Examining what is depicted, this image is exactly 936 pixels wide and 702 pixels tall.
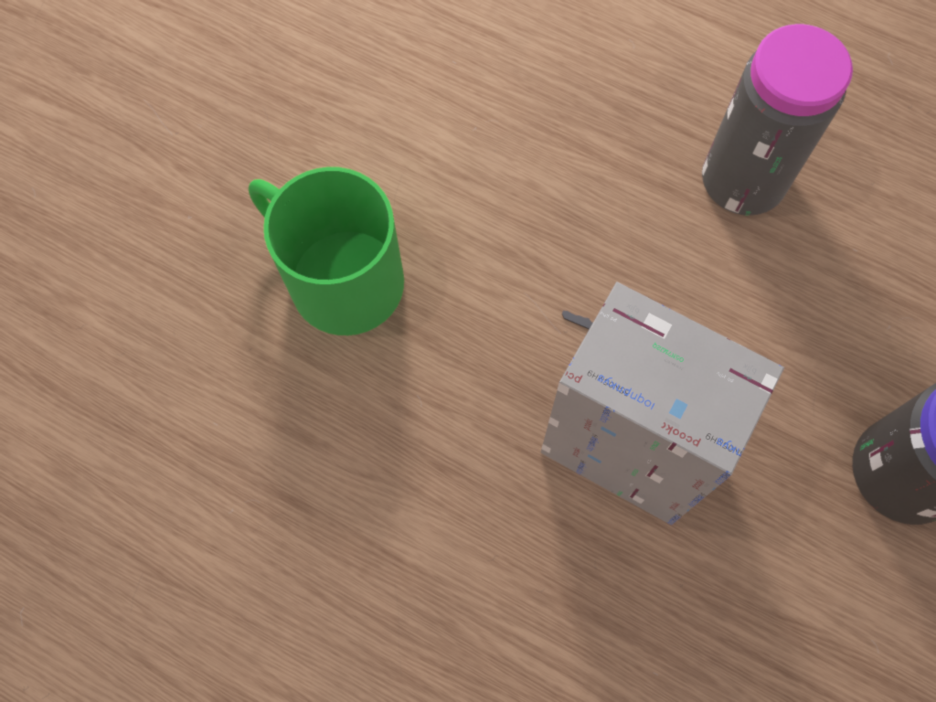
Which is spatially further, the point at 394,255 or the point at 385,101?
the point at 385,101

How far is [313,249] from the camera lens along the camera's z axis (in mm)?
724

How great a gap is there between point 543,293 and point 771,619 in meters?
0.273

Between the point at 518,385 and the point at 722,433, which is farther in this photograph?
the point at 518,385

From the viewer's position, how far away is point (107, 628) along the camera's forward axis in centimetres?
64.0

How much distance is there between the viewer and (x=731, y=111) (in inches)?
25.69

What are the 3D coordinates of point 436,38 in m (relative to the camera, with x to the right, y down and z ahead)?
(-0.026, -0.254, 0.789)

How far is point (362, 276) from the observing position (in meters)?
0.620

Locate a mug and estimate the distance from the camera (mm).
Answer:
[332,245], 725 mm

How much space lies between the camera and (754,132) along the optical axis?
63.5cm

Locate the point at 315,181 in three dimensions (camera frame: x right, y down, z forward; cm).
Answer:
(-10.2, -11.4, 65.2)

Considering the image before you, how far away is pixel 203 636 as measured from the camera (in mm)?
638

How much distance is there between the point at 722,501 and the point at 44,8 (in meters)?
0.666

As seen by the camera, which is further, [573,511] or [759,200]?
[759,200]

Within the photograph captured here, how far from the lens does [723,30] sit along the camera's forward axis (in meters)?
0.789

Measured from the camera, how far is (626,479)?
0.617 metres

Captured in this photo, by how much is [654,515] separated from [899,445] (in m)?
0.162

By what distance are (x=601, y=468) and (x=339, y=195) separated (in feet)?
0.849
